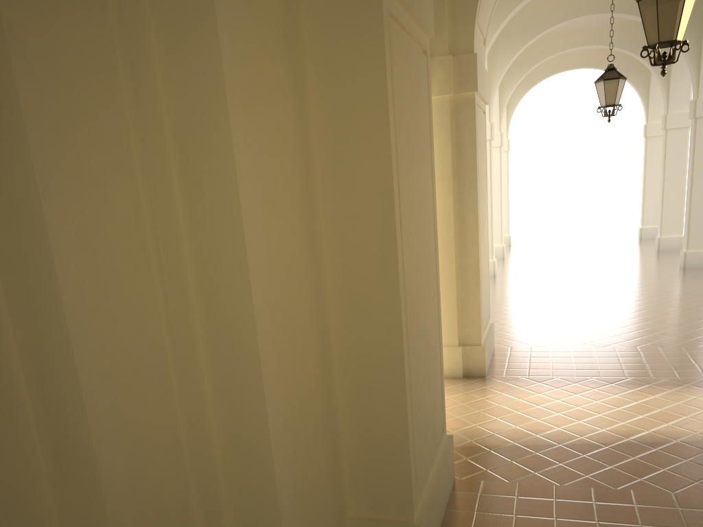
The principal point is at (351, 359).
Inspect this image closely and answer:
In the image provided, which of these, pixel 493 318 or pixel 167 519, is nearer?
pixel 167 519

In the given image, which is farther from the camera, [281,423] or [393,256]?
[393,256]

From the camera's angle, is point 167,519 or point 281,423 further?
point 281,423

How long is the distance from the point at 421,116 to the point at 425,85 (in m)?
0.31

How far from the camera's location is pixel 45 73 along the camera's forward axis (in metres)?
2.03

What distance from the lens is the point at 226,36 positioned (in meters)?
2.50

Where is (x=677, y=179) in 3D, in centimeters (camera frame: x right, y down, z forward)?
(976, -538, 1797)

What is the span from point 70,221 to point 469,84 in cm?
626

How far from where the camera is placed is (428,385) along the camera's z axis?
14.5 ft

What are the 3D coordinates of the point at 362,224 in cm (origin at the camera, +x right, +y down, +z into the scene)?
(7, -79, 350)

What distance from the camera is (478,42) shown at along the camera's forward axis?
7454mm

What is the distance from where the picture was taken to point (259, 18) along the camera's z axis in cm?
279

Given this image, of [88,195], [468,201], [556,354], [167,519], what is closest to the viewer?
[88,195]

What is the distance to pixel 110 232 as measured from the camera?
7.65ft

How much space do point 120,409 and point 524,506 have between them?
3.49 metres

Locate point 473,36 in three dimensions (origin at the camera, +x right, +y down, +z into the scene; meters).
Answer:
(1.43, -3.80, 7.06)

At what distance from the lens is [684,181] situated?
17.9m

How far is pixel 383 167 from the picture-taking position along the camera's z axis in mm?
3376

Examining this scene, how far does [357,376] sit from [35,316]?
6.63 ft

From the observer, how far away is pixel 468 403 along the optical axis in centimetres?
717

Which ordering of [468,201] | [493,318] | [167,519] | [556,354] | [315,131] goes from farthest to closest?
[493,318], [556,354], [468,201], [315,131], [167,519]

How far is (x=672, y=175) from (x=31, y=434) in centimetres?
1991

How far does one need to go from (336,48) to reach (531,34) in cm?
1384
